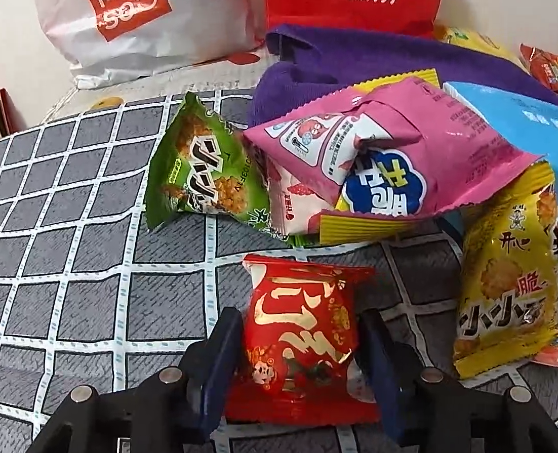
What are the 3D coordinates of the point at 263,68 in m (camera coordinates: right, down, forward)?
(-0.020, -0.174, 0.312)

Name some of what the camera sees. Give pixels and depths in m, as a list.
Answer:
- red snack packet (301, 336): 0.092 m
- yellow packet (509, 280): 0.097 m
- green packet (205, 174): 0.129 m
- grey checked bedspread (53, 280): 0.137 m
- big pink bag (387, 154): 0.096 m

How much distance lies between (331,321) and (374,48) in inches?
13.99

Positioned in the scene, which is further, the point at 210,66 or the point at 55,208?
the point at 210,66

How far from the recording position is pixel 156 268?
0.465ft

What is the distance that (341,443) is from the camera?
86mm

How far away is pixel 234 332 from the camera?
0.319 ft

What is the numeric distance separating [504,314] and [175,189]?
0.499ft

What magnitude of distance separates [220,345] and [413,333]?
0.078 metres

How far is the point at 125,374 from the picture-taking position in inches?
4.19

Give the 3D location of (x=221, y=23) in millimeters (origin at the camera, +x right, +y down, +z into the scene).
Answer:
(-72, -242, 310)

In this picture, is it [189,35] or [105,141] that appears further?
[189,35]

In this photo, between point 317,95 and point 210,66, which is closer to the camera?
point 317,95

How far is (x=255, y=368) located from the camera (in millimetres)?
92

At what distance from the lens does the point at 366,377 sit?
0.283ft

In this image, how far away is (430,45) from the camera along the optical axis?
12.54 inches

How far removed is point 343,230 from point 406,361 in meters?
0.050

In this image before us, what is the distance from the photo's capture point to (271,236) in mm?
152
